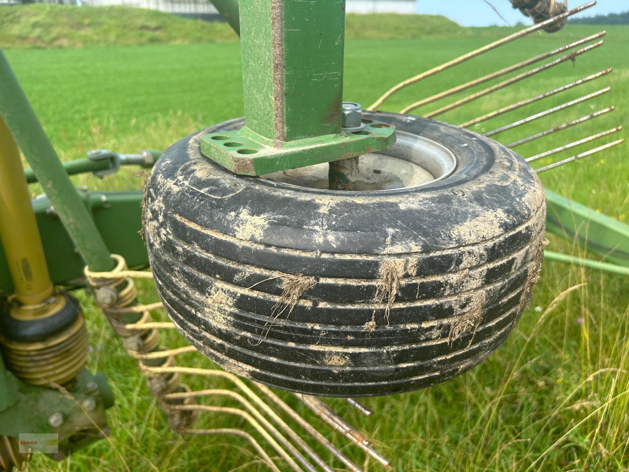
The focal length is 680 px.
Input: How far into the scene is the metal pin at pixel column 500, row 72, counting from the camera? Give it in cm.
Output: 110.2
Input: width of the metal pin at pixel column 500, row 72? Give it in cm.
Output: 1.0
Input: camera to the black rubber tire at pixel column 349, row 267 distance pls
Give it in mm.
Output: 641
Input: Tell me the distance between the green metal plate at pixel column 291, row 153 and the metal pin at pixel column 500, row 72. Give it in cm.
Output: 51.9
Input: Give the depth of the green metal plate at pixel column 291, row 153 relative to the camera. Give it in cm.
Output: 73.8
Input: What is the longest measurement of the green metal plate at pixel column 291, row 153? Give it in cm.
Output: 21.2
